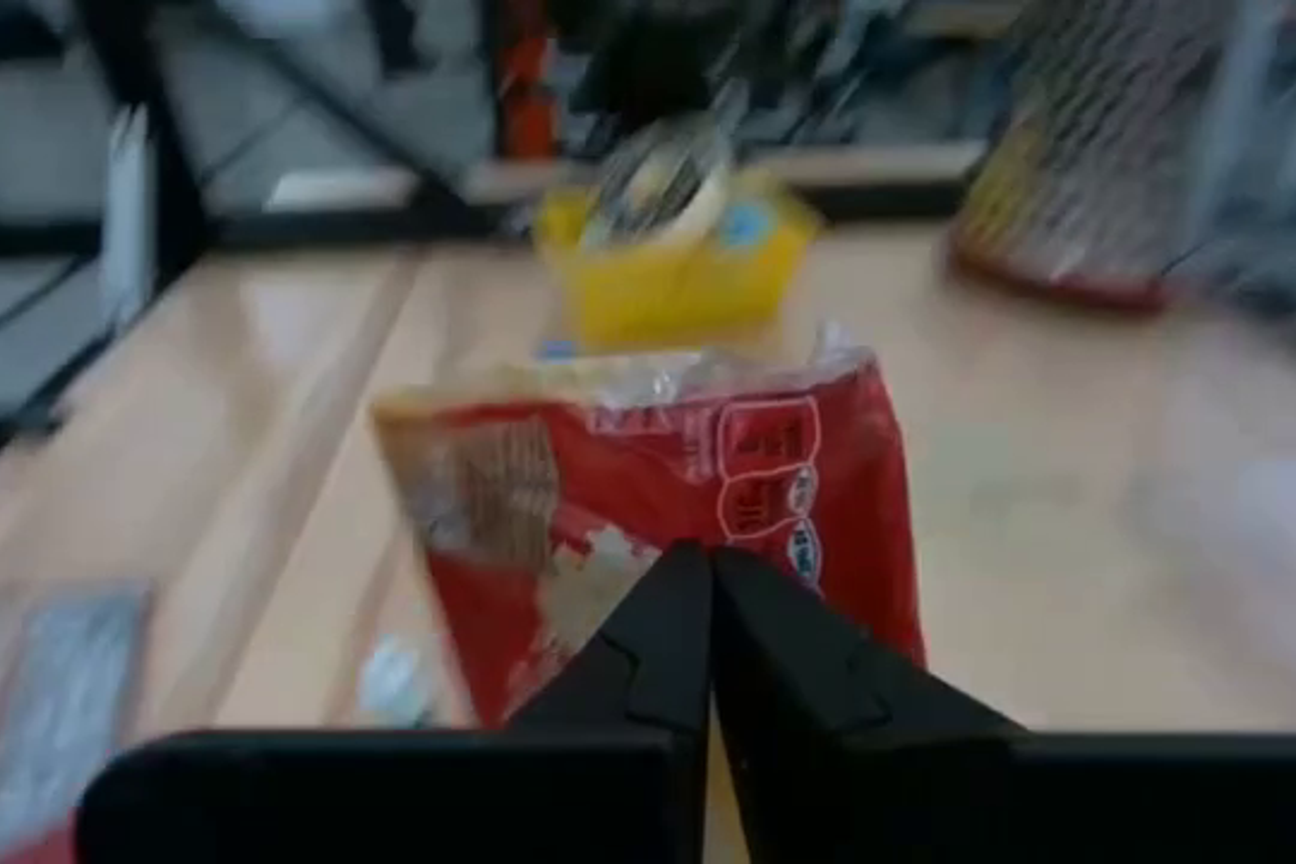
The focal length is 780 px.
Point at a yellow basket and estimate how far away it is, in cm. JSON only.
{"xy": [654, 296], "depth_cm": 46.0}
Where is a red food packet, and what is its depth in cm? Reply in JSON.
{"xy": [567, 464], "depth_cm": 11.3}
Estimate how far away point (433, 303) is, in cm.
53.1
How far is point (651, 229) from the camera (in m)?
0.443
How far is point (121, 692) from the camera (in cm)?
27.6
